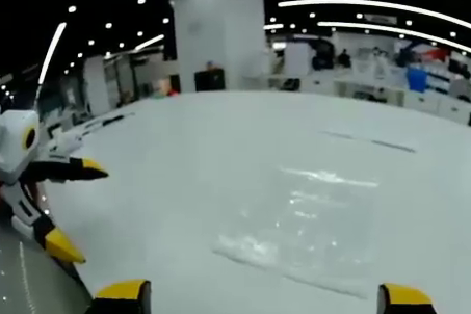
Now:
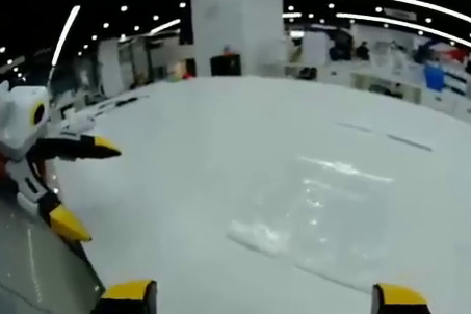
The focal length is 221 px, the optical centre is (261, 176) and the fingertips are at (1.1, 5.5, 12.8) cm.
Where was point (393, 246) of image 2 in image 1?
[382, 250]
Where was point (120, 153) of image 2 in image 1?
[107, 174]
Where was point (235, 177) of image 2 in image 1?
[220, 192]
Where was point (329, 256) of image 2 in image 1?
[317, 264]
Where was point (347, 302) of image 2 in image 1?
[338, 307]
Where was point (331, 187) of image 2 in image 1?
[316, 197]
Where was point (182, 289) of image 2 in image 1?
[172, 304]
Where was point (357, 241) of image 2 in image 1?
[344, 248]
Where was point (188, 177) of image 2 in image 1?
[174, 194]
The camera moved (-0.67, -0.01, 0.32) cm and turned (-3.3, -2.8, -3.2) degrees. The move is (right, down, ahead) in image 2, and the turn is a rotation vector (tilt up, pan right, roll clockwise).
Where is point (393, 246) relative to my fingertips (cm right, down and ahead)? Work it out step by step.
Match in image 1: (382, 250)
Lens distortion: too large to triangulate
Depth ≈ 20.9 cm
Right of the camera ≈ 14.9 cm
Down from the camera ≈ 8.0 cm
Offset = (right, down, depth) − fingertips = (14.9, 8.0, 20.9) − (1.1, 5.5, 12.8) = (13.8, 2.5, 8.1) cm
Between the fingers? no
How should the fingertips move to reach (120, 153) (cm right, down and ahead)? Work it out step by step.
Match in image 1: (107, 174)
Lens distortion: too large to triangulate
Depth ≈ 26.6 cm
Right of the camera ≈ -20.2 cm
Down from the camera ≈ -3.3 cm
Offset = (right, down, depth) − fingertips = (-20.2, -3.3, 26.6) − (1.1, 5.5, 12.8) = (-21.3, -8.8, 13.8) cm
Between the fingers? no
